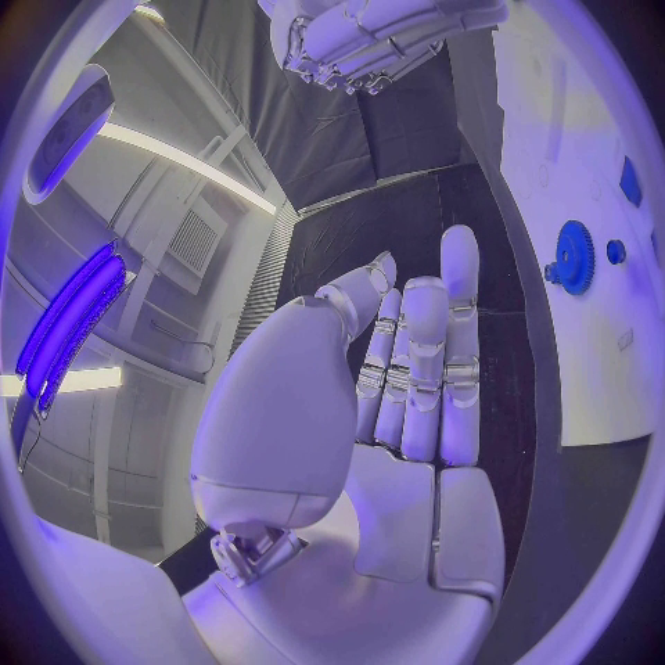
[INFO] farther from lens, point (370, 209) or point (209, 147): point (209, 147)
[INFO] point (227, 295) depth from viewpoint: 1780 millimetres
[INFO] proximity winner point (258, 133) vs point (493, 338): point (493, 338)
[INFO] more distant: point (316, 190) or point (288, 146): point (316, 190)
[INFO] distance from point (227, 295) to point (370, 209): 1561 millimetres
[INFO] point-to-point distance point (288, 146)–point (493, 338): 1462 millimetres
